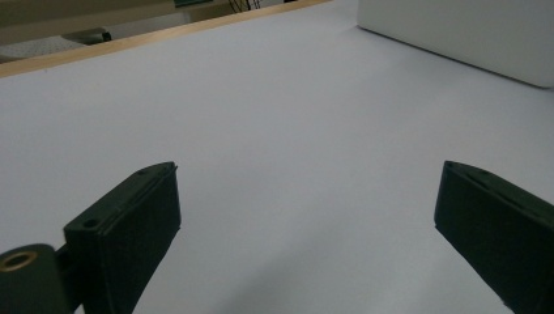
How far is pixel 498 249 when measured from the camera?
7.2cm

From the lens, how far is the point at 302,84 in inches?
11.73

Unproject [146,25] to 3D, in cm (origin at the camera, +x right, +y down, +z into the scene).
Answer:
(-93.9, -94.6, 202.8)

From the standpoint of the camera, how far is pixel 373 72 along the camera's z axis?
32.6cm

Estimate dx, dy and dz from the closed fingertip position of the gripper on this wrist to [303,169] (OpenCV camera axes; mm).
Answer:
(9, 2, 92)

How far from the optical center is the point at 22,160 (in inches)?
7.89

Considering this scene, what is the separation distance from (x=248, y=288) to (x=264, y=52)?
28.8cm

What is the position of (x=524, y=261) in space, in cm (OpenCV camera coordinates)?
(5.7, 2.4, 6.5)

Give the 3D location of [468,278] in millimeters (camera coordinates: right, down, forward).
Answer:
(102, 65, 150)

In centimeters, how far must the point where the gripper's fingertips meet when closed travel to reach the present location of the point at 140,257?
6.4

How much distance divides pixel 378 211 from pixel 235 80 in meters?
0.20

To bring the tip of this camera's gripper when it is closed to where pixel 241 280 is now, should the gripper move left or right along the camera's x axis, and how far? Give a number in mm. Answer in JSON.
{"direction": "left", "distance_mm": 28}

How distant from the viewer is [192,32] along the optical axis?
0.45 m

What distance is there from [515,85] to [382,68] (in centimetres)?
14.5

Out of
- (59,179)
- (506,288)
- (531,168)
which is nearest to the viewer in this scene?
(506,288)

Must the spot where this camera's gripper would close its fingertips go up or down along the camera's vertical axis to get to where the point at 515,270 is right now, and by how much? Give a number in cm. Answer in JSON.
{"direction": "down", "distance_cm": 2.0}

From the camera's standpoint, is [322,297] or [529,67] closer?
[322,297]

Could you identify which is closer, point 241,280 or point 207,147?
point 241,280

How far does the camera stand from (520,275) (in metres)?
0.07

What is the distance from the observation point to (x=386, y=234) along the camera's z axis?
0.17 m

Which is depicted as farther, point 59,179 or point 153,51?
point 153,51

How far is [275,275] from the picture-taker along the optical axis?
5.79 inches

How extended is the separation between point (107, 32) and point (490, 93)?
2.21m

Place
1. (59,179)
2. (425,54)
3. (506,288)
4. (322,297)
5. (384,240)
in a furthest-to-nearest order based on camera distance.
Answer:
(425,54)
(59,179)
(384,240)
(322,297)
(506,288)

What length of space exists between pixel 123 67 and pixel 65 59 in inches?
3.79

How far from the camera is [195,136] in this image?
22.8cm
